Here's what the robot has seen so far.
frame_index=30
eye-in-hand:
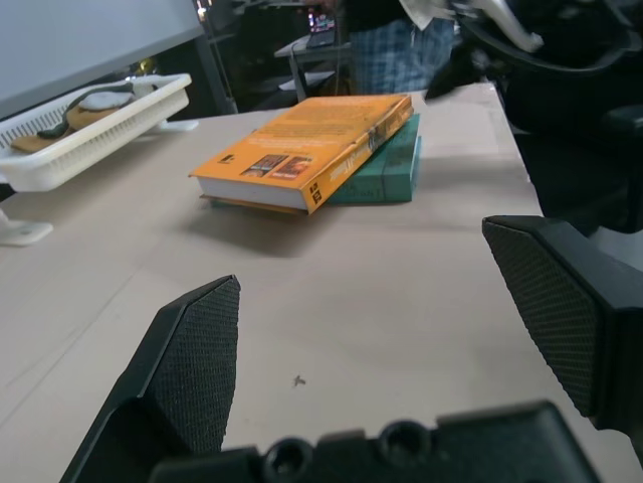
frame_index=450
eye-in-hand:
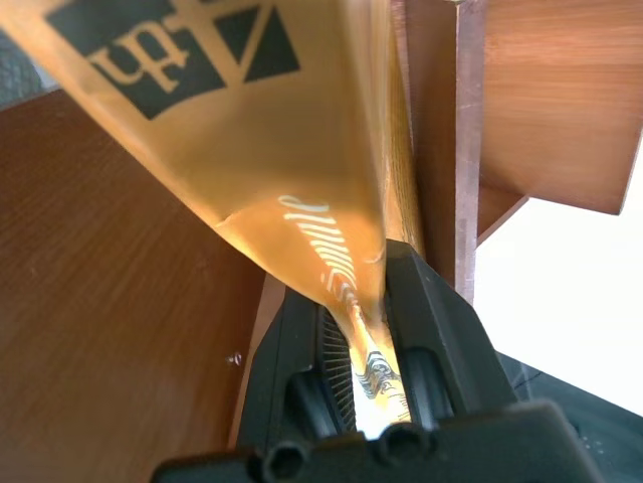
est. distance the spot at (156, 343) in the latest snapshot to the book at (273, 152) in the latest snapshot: 0.15 m
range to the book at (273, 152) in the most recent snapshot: 0.06 m
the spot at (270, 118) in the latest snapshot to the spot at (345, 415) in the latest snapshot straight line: 0.05 m
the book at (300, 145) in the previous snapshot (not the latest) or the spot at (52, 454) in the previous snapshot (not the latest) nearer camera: the spot at (52, 454) in the previous snapshot (not the latest)
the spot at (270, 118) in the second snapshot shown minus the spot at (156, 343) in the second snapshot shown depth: -0.13 m
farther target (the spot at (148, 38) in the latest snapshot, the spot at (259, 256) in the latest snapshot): the spot at (259, 256) in the latest snapshot
